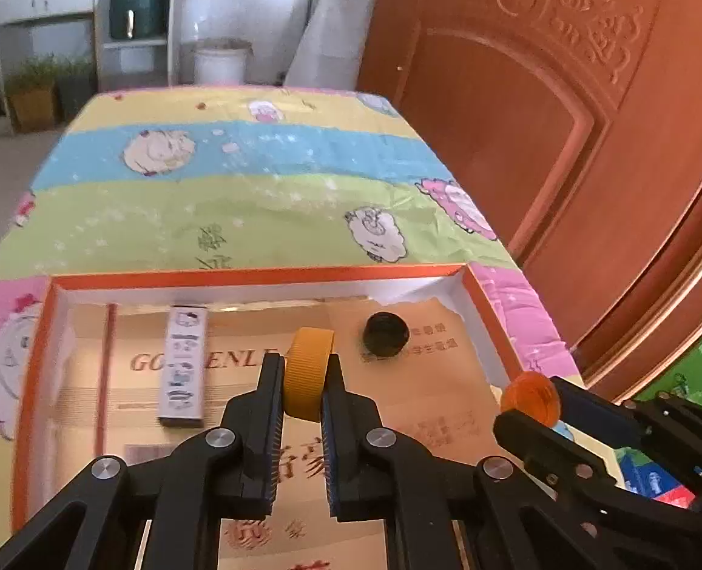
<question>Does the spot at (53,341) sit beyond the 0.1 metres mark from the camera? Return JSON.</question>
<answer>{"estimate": true}</answer>
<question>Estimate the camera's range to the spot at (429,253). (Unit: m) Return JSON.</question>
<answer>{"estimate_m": 0.338}</answer>
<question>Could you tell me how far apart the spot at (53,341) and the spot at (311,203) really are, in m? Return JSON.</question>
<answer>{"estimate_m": 0.251}</answer>
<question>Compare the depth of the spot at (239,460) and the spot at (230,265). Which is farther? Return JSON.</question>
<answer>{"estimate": "spot at (230,265)"}</answer>
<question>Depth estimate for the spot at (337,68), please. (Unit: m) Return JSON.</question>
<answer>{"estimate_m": 1.302}</answer>
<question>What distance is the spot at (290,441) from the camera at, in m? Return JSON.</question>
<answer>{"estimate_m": 0.196}</answer>
